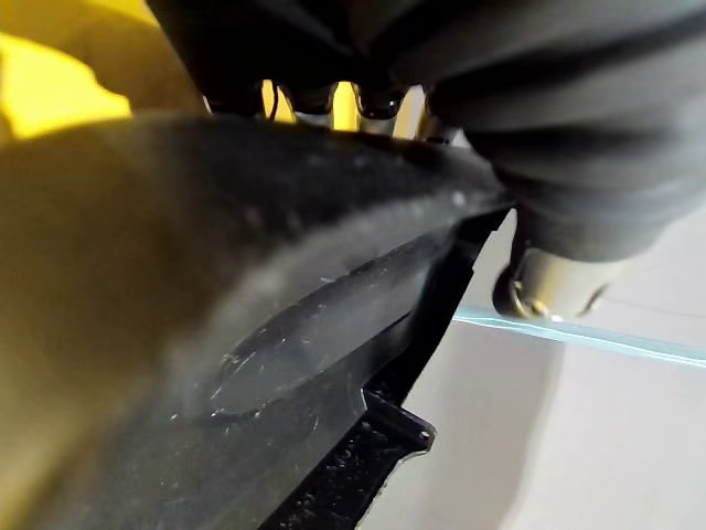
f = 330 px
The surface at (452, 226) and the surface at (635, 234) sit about forty-six millimetres from each other.
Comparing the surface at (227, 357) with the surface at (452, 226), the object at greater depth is the surface at (452, 226).
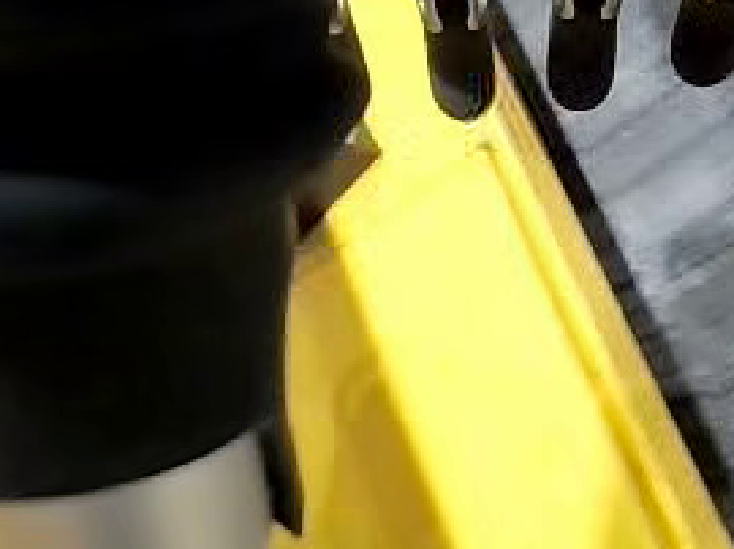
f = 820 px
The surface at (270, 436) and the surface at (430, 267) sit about four hundred eighteen millimetres from each other.
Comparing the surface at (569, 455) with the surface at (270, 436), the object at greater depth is the surface at (569, 455).
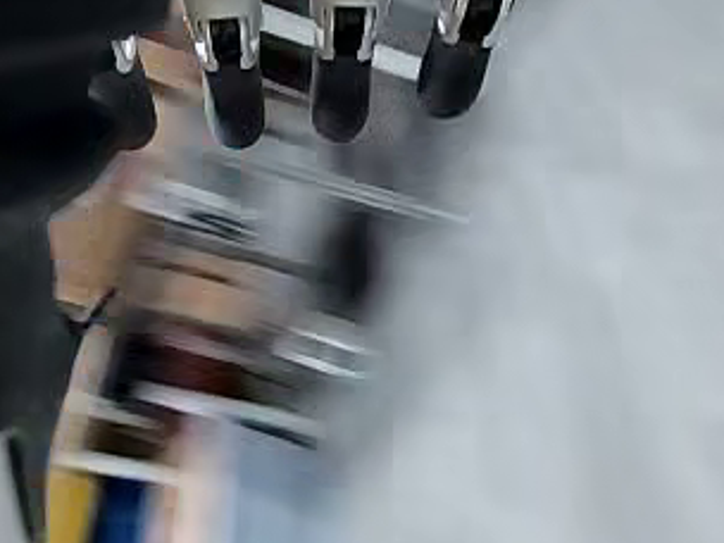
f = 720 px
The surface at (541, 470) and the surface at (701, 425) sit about two hundred seventy-eight millimetres from each other.
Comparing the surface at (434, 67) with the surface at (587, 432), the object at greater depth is the surface at (587, 432).
